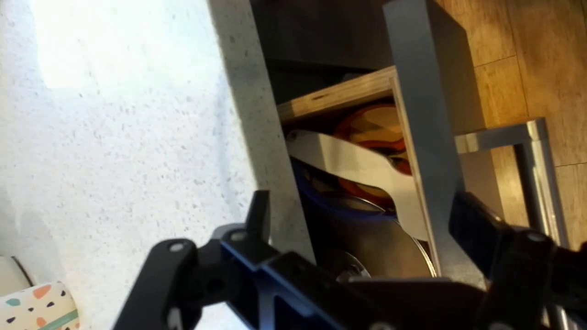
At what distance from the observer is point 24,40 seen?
0.936 ft

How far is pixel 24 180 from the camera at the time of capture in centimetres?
35.2

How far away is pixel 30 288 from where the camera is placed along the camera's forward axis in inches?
13.07

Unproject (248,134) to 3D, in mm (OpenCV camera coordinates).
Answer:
(-25, -17, 177)

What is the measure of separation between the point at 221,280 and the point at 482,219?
0.336 feet

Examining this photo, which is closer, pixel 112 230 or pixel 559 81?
pixel 112 230

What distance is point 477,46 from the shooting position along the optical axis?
916mm

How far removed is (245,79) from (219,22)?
31 mm

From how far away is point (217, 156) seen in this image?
18.7 cm

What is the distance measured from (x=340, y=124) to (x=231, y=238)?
0.637ft

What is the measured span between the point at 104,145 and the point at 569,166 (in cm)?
104.8

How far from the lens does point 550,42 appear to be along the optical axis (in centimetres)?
83.1

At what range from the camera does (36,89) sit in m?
0.292

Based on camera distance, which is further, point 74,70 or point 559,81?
point 559,81

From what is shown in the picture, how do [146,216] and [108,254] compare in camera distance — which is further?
[108,254]

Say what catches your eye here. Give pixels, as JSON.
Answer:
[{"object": "open drawer", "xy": [430, 119]}]

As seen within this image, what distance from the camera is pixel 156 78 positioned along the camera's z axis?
0.660 feet

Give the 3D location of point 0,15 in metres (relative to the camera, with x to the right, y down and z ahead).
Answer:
(-0.262, -0.134, 0.300)
